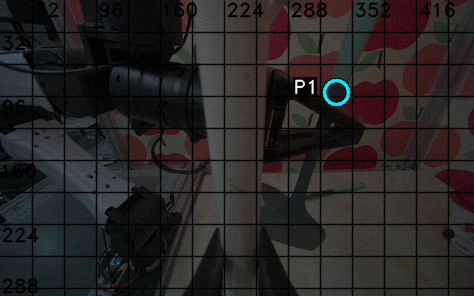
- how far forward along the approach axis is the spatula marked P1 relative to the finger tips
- 46 millimetres more.
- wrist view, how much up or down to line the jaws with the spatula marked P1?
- Move 67 millimetres up.
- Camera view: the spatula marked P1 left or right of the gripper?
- I'm going with right.
